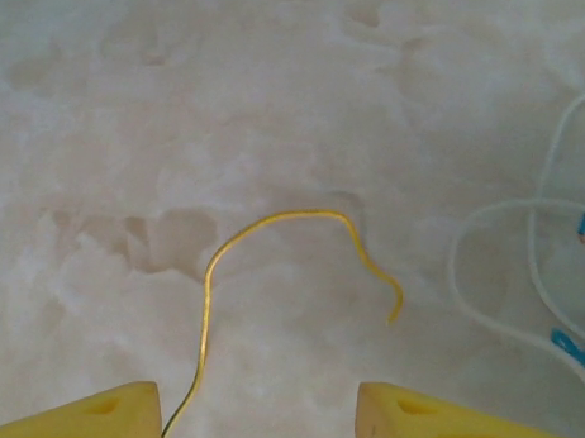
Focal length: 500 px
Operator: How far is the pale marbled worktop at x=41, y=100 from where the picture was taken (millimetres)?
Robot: about 216 mm
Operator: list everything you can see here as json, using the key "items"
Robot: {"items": ["yellow cord", "white cord", "blue bits by the white cord", "yellow gripper fingers", "pale marbled surface"]}
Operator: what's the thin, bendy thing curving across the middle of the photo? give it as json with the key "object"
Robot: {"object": "yellow cord or wire"}
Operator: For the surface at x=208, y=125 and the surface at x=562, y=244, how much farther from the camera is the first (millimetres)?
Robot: about 39 mm
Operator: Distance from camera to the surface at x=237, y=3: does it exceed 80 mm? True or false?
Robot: true
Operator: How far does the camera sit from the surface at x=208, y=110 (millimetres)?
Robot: about 192 mm
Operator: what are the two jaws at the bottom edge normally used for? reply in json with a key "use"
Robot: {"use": "gripping and picking things up"}
